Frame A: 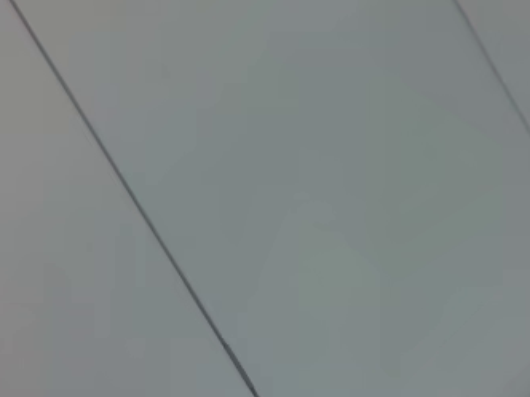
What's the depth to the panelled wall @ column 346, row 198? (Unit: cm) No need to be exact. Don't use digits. ninety-three centimetres
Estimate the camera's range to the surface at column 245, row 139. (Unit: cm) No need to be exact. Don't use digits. ninety-one centimetres
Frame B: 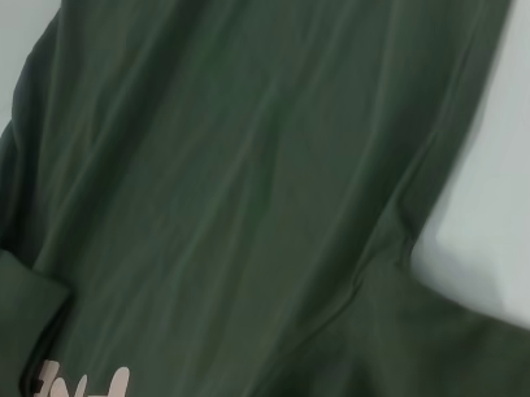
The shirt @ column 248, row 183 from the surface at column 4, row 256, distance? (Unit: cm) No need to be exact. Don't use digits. twenty-one centimetres
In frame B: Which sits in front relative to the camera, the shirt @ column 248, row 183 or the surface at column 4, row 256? the shirt @ column 248, row 183
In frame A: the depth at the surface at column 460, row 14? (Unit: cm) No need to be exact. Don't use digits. ninety-nine centimetres
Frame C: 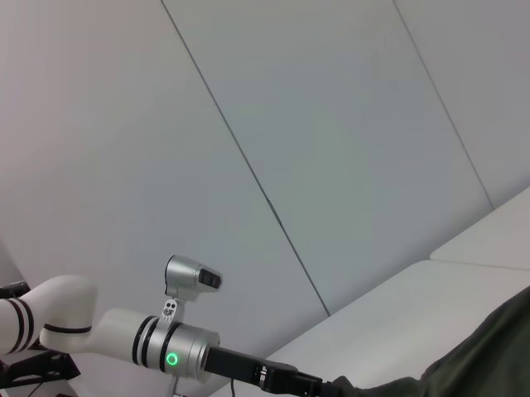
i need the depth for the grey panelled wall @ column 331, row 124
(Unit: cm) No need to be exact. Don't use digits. ninety-one centimetres
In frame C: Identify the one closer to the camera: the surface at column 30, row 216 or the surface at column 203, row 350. the surface at column 203, row 350
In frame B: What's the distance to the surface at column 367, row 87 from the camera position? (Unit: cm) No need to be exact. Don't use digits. thirty-five centimetres
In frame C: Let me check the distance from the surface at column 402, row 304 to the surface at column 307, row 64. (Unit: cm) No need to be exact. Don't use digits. forty-four centimetres
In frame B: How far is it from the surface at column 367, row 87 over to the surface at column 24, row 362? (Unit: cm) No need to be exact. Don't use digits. twenty-five centimetres
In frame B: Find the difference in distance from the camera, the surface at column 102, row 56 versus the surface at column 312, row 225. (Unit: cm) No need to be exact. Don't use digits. twenty-eight centimetres
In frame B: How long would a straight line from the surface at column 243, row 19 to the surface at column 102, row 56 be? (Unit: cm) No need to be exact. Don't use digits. eighteen centimetres
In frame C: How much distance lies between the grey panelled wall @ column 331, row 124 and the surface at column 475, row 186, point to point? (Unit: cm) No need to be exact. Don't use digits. thirty-two centimetres
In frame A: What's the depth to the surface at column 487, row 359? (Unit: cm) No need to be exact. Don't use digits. ninety-five centimetres
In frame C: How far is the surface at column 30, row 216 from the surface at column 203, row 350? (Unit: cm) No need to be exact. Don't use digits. forty-three centimetres
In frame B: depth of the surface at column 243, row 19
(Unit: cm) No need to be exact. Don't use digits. forty-seven centimetres
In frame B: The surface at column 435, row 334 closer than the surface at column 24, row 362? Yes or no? yes
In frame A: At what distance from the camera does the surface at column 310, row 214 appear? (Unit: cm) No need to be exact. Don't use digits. ninety-two centimetres
